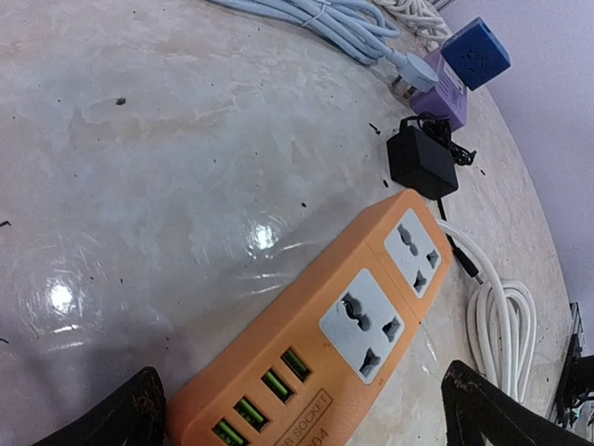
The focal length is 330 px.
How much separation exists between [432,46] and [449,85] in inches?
5.49

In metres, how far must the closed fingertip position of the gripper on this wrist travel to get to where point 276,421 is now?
0.014

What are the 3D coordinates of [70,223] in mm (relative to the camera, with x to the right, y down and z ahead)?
(-83, 0, 99)

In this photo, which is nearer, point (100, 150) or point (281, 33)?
point (100, 150)

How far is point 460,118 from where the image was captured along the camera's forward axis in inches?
10.31

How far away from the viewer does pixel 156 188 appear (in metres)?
0.123

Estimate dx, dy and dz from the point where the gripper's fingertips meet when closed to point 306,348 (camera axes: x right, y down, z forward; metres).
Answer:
(0.002, -0.010, 0.007)

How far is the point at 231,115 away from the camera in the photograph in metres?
0.157

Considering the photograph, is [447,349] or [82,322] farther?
[447,349]

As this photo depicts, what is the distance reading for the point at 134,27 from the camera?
0.454 feet

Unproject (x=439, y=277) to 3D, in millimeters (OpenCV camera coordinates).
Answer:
(72, 27, 154)

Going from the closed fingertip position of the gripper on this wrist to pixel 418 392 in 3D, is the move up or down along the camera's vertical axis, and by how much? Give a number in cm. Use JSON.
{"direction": "down", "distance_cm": 4.9}

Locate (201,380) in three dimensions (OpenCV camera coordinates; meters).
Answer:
(-0.032, 0.052, 0.096)

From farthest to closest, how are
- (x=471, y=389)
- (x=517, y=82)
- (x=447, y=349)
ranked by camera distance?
1. (x=517, y=82)
2. (x=447, y=349)
3. (x=471, y=389)

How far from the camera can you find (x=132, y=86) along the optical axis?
5.09 inches

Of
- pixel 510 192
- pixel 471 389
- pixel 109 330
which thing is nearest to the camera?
pixel 471 389

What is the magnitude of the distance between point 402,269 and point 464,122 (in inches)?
7.86

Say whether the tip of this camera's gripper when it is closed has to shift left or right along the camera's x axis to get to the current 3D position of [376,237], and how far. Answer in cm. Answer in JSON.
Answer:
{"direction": "right", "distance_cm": 3.2}

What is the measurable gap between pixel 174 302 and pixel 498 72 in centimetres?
36.9

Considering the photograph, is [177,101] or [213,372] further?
[177,101]

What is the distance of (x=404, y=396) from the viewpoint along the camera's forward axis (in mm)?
161

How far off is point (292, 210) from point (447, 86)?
0.223m

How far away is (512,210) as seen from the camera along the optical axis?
364 mm

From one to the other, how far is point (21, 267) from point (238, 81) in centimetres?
13.8

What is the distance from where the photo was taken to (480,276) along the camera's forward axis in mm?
251

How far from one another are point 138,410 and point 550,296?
1.735 ft

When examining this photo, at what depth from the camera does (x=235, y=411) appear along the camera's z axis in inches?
3.25
